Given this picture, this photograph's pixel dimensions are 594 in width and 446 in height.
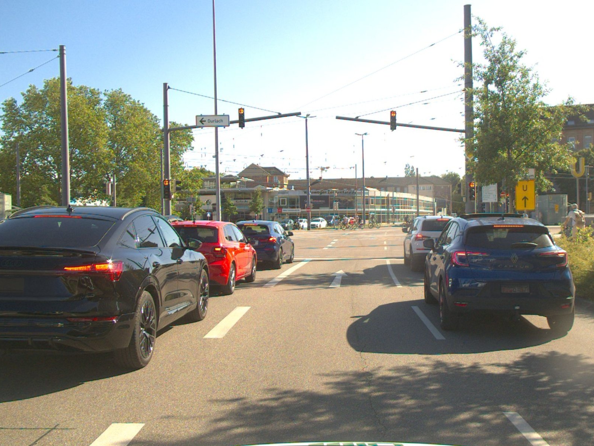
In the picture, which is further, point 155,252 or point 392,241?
point 392,241

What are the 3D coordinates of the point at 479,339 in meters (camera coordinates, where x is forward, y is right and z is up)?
(7.65, 2.35, -1.43)

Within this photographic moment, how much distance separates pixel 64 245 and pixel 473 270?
198 inches

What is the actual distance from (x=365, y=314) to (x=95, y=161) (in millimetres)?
76713

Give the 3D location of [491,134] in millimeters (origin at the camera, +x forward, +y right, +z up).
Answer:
(17866, 5892, 2540)

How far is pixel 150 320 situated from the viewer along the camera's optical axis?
6.46 meters

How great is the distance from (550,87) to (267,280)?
10314 millimetres

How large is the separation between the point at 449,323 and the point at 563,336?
1.48m

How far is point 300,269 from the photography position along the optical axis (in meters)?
18.5

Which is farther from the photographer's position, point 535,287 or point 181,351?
point 535,287

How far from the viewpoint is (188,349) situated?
7121mm

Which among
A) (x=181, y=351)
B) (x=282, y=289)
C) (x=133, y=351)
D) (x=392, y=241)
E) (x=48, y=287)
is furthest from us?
(x=392, y=241)

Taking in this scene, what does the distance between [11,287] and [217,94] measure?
3024 centimetres

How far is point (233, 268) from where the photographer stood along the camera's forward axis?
12.3 metres

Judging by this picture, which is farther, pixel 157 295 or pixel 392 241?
pixel 392 241

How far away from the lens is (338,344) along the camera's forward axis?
24.2 feet

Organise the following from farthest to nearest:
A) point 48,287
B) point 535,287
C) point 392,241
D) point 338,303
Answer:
point 392,241 > point 338,303 > point 535,287 > point 48,287

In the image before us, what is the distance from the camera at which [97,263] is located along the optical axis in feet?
18.3

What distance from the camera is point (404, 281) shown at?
578 inches

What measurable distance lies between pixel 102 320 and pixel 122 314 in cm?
25

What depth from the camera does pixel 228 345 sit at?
24.0ft

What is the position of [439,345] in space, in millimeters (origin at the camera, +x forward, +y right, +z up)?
(7386, 1774, -1446)

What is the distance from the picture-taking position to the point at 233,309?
10.2 m
